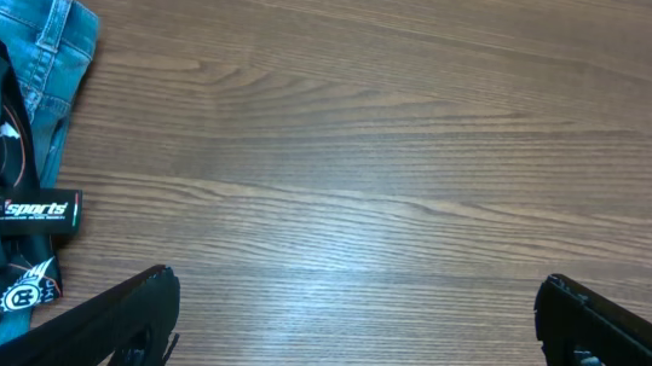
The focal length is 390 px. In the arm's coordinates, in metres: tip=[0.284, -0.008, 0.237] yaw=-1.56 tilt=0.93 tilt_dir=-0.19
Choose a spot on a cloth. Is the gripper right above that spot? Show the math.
Cloth: pixel (40, 22)
Where the gripper would land: (274, 322)
Error right in the image ~ -0.202 m
Error up in the image ~ 0.200 m
Image right, in the arm's axes = (cos(yaw), sin(yaw)) = (cos(-1.56), sin(-1.56)) = (0.011, -1.000)
Image up, in the arm's axes = (-sin(yaw), cos(yaw)) = (1.000, 0.011)
Move = error right * image right + error up * image up = -0.202 * (0.011, -1.000) + 0.200 * (1.000, 0.011) = (0.198, 0.204) m
New position = tip + move = (0.284, -0.008) + (0.198, 0.204) = (0.482, 0.196) m
Length of the move = sqrt(0.198**2 + 0.204**2) = 0.284 m
Lined up (within 0.02 m)? 0.284 >= 0.02, so no
